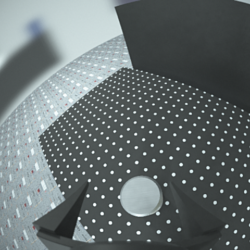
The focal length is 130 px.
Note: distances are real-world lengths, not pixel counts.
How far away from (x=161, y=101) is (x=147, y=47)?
32.8 cm

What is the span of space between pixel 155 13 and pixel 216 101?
437 mm

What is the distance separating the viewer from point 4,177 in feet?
4.997

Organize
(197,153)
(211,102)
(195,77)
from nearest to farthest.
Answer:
(197,153) < (211,102) < (195,77)

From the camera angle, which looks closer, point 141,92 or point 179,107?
point 179,107

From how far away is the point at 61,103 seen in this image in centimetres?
223.5

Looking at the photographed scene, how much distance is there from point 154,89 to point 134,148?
27.4 centimetres

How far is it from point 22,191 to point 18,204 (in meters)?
0.219

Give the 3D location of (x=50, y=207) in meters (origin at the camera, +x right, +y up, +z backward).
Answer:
(-0.825, -0.902, -1.061)

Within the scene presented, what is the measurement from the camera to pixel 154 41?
51.9cm

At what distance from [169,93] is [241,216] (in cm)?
48.1

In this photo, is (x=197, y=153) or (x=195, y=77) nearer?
(x=197, y=153)

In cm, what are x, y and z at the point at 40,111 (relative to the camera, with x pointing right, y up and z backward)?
(-176.4, 27.6, -233.6)

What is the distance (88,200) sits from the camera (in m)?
0.314

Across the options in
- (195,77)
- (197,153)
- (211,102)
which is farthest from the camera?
(195,77)

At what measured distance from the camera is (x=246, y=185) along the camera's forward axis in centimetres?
20.6

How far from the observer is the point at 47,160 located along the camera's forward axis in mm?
444

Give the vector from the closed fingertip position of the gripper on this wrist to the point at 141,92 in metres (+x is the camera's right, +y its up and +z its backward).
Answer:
(0.066, 0.196, -0.405)

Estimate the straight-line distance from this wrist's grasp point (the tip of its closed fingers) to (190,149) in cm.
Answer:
27.0

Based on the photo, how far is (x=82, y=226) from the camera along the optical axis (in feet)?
2.921

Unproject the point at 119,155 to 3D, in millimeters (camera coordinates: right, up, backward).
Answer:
(-16, -89, -380)

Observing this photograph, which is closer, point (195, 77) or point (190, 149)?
point (190, 149)

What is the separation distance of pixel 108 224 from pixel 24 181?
186.7 centimetres

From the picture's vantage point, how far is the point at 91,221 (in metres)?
0.275

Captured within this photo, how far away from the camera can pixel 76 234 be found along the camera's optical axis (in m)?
0.845
